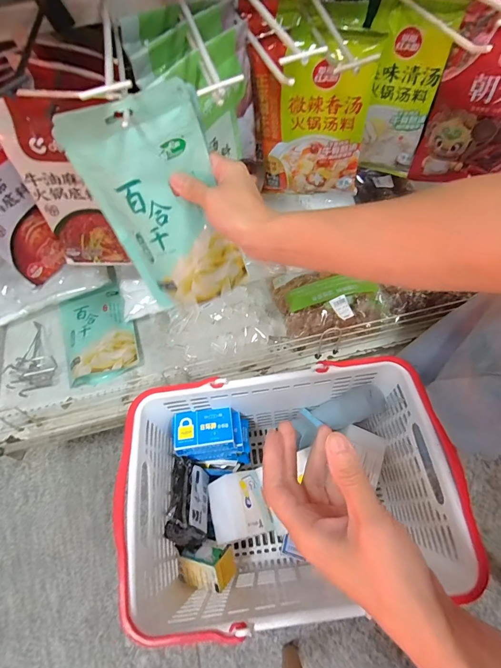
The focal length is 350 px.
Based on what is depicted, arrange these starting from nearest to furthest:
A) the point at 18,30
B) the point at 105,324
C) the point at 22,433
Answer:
the point at 18,30 < the point at 22,433 < the point at 105,324

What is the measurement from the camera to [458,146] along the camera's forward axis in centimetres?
49.9

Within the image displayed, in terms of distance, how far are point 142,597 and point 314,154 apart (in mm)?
633

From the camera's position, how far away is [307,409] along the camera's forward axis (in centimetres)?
64.5

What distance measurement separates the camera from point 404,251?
0.893 feet

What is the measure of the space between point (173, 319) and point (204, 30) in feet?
1.350

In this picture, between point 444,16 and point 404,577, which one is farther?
point 444,16

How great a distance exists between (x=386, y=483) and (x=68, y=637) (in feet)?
1.981

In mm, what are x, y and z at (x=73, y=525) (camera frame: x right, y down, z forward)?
(-340, 368, 669)

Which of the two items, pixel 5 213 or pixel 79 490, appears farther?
pixel 79 490

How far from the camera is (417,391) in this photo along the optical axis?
20.17 inches

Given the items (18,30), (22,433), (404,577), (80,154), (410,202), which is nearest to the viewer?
(404,577)

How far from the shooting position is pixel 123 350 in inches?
24.12

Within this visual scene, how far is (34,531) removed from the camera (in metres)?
0.665

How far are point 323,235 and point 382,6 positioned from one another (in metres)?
0.358

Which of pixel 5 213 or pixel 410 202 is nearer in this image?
pixel 410 202

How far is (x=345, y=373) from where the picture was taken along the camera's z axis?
1.790 ft

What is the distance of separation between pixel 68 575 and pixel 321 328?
0.633 metres

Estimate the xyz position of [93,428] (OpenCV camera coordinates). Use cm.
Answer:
(-27.1, 16.3, 60.0)

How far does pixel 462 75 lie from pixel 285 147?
234 millimetres

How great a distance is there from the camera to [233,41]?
38.2cm

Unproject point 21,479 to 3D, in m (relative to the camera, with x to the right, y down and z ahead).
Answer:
(-0.465, 0.296, 0.709)

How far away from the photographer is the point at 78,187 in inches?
16.38
